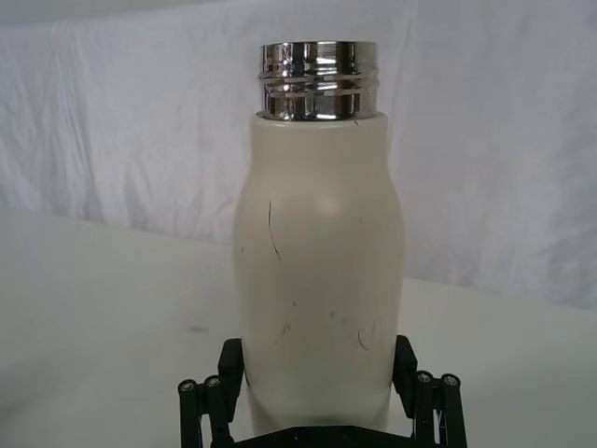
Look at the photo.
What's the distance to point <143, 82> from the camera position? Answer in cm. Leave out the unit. 53
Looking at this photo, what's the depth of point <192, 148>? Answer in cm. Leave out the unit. 55
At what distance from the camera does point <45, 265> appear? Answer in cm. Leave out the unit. 48
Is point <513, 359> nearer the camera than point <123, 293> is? yes
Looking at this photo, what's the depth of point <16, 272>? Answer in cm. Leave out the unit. 47
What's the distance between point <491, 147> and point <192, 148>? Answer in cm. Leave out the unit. 40
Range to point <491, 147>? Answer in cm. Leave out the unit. 39
